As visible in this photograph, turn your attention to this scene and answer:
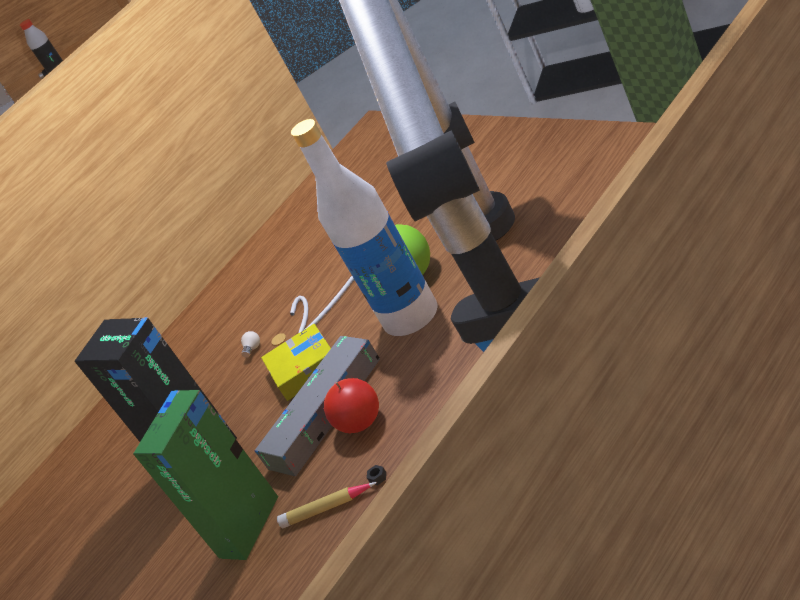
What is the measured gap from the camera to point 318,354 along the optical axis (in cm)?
157.1

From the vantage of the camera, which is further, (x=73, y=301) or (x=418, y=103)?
(x=73, y=301)

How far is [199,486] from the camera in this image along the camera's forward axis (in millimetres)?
1333

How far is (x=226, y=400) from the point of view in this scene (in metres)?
1.629

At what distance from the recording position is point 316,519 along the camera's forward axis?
4.568 ft

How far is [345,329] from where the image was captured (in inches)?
64.30

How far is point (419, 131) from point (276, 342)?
64.1cm

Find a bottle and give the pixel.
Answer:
(366, 239)

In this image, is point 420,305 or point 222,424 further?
point 420,305

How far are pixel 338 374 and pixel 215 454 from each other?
0.211 metres

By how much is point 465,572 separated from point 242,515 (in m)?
0.471

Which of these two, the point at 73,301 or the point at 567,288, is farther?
the point at 73,301

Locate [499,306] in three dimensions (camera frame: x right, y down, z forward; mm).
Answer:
(90, 6, 1142)

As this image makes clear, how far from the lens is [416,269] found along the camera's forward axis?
1.548 m

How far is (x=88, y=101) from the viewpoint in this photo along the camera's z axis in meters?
1.862

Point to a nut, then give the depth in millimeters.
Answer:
(374,476), 1389 millimeters

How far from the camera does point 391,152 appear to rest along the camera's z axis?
1922 millimetres

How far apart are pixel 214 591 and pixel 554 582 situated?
0.462 m

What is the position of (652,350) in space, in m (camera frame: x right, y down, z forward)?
(0.227, 0.045, 1.130)
